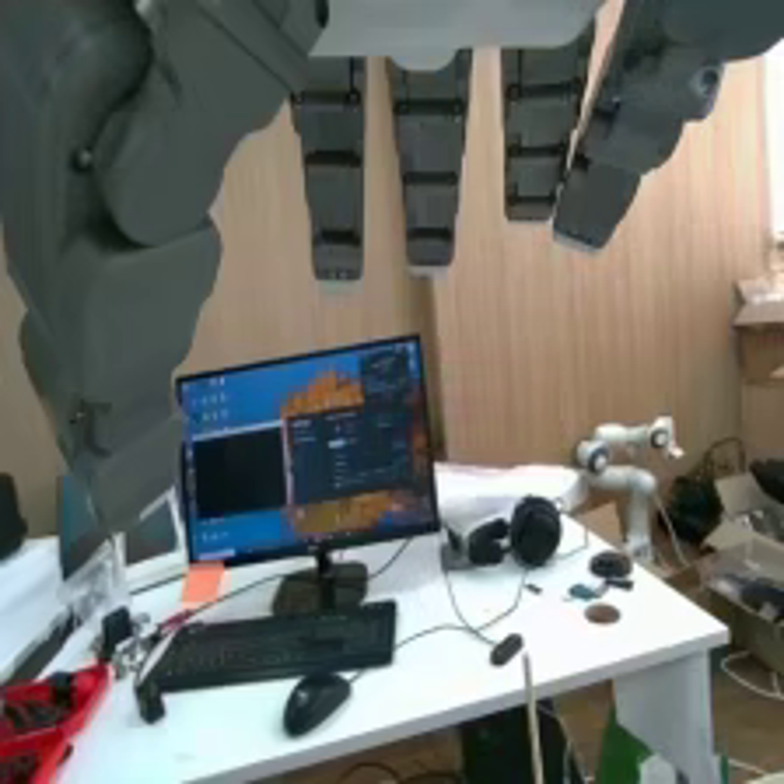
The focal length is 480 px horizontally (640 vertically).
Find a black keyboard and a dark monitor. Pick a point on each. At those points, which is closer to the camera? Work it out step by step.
Black keyboard: pixel (358, 638), depth ≈ 85.5 cm
Dark monitor: pixel (323, 453), depth ≈ 104.2 cm
Compare the depths: 85.5 < 104.2
Closer to the camera: black keyboard
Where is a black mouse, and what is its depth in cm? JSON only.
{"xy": [313, 698], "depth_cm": 70.1}
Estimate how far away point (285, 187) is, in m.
2.639
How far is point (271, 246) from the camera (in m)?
2.645
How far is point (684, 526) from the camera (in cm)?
283.1
